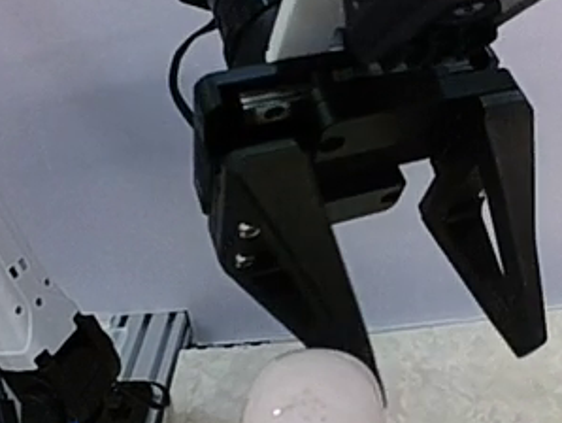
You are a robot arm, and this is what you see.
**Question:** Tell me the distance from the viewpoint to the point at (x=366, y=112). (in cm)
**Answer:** 18.4 cm

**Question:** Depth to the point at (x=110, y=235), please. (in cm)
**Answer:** 68.5 cm

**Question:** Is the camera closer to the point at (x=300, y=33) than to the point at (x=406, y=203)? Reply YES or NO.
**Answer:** YES

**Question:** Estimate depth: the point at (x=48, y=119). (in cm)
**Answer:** 62.2 cm

